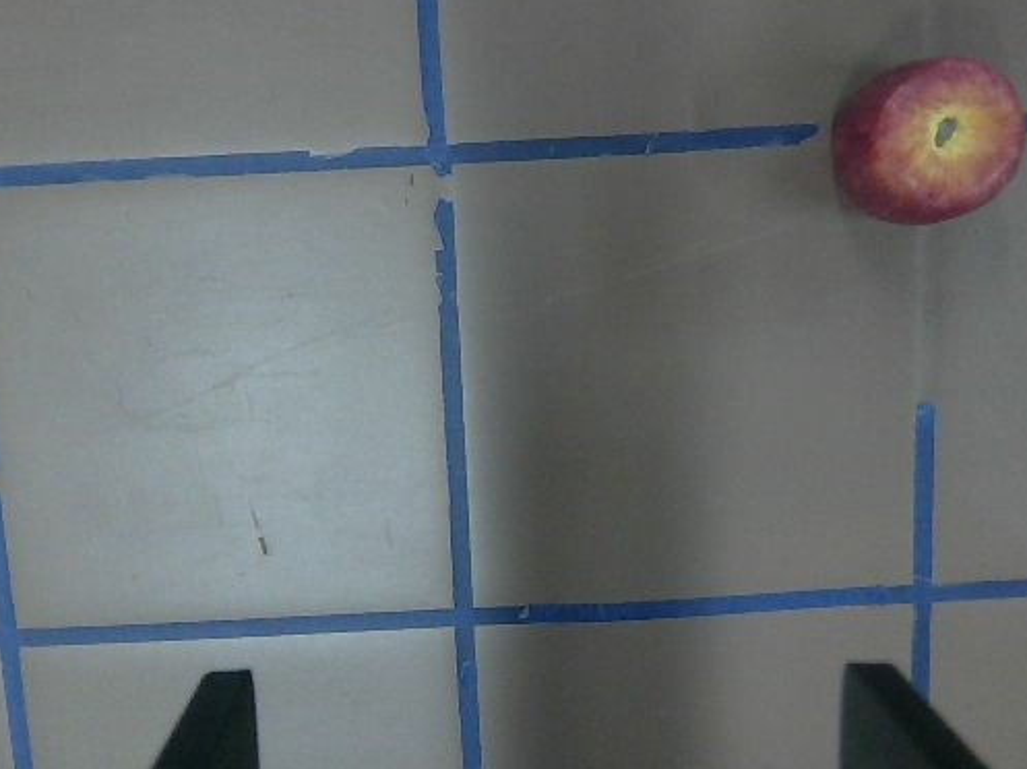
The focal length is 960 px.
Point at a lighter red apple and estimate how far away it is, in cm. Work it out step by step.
Position in the image: (928, 137)
Edge pixels: (928, 60), (928, 222)
Size in pixels = 222 - 60 = 162 px
Real size: about 6.8 cm
Distance from the camera = focal length * real size / size in pixels = 960 * 6.8 / 162 = 40.3 cm
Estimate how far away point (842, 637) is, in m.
0.506
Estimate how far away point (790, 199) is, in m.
0.473
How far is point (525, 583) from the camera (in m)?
0.503
